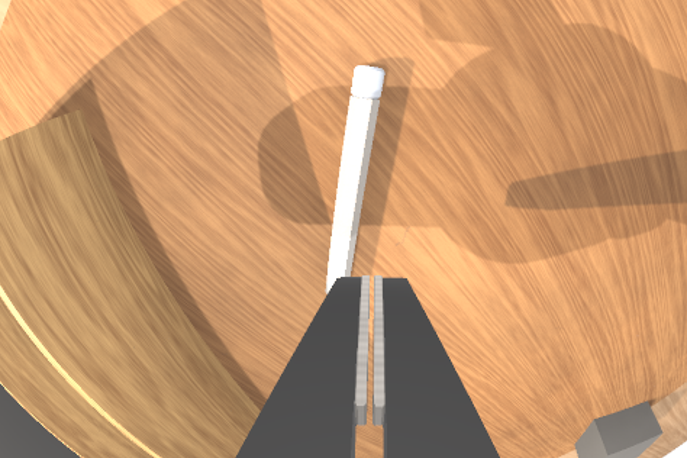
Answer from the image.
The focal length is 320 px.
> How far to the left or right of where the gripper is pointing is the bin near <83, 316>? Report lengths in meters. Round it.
0.11m to the left, more or less.
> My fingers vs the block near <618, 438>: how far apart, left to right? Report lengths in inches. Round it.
Something like 8in to the right.
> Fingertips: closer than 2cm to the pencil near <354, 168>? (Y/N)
N.
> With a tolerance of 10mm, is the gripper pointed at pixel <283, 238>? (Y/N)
N.
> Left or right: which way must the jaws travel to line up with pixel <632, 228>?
That's right.
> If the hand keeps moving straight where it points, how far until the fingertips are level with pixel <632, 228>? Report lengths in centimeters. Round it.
Around 4cm to go.
